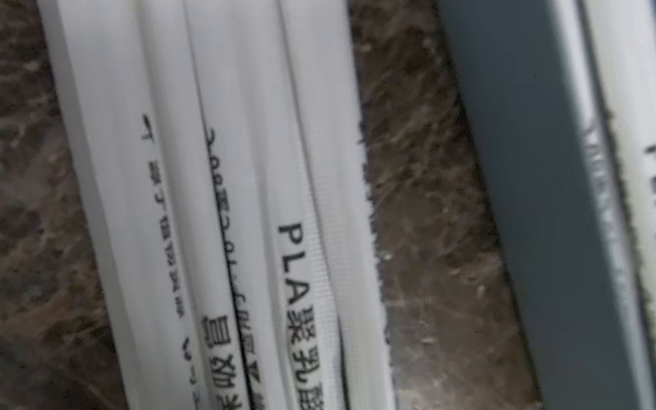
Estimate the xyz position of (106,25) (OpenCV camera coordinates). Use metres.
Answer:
(-0.038, -0.028, 0.093)

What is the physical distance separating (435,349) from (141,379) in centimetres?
6.2

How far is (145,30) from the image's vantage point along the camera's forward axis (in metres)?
0.095

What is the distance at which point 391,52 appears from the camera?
0.370 ft

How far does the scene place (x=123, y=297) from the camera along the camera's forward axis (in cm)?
9.8

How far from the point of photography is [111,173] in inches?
3.74

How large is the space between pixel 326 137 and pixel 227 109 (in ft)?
0.062

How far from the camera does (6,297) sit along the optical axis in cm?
9.6

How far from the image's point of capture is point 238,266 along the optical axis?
10.1 centimetres

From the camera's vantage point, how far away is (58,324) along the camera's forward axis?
99mm

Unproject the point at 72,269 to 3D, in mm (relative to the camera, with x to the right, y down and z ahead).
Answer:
(-49, 11, 99)

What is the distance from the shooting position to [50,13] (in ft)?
0.304

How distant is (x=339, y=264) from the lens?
10.7 cm

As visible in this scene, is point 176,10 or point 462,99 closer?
point 176,10

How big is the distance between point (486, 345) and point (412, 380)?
1.8 cm

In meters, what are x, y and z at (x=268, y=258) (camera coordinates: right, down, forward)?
(-0.012, 0.010, 0.102)

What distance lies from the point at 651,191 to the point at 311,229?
2.52 inches

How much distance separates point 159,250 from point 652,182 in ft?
0.304

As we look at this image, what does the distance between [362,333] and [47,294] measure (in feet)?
0.202
